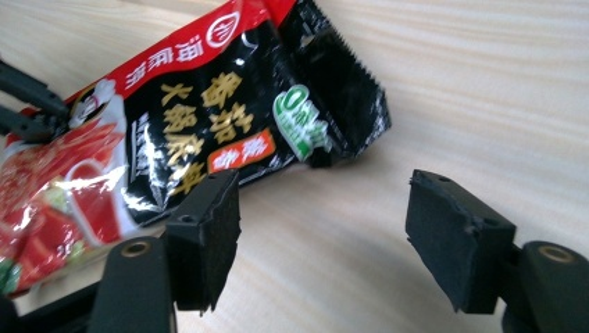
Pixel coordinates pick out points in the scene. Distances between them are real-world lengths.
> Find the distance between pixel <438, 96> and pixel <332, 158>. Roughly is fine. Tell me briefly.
Around 0.07 metres, point to point.
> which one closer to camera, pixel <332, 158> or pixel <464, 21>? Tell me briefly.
Pixel <332, 158>, it seems.
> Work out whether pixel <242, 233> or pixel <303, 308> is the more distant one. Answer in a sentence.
Pixel <242, 233> is further away.
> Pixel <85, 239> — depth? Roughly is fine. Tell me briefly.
Approximately 0.14 metres.
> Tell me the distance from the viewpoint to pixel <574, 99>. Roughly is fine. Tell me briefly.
Maybe 0.13 metres.
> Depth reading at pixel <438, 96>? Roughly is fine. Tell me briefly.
Somewhere near 0.15 metres.
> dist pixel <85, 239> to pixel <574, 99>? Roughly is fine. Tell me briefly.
Straight line: 0.23 metres.
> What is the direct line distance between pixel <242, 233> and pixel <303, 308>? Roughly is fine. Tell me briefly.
roughly 0.05 metres
